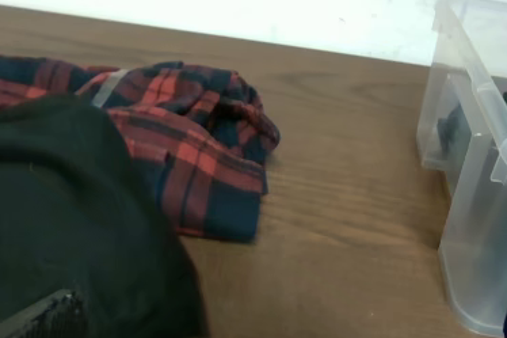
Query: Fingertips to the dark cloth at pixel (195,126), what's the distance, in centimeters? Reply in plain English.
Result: Distance from the claw tips to the dark cloth at pixel (195,126) is estimated at 23.3cm.
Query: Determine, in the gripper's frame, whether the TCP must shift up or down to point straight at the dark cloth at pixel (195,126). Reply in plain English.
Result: In the gripper's frame, the vertical direction toward the dark cloth at pixel (195,126) is down.
